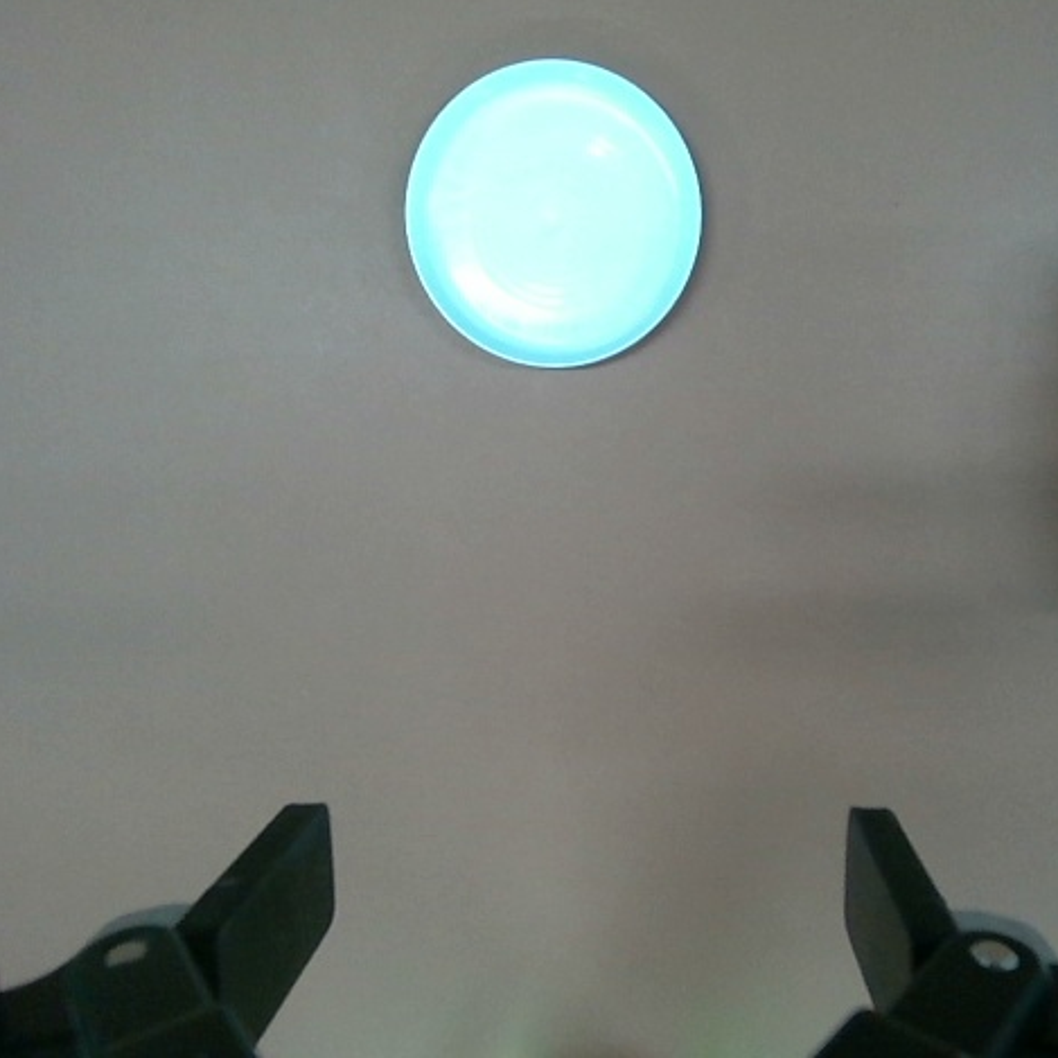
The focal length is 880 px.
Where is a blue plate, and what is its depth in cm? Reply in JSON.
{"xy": [553, 190], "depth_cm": 55.5}
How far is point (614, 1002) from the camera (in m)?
0.66
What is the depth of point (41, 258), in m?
0.57
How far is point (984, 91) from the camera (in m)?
0.55
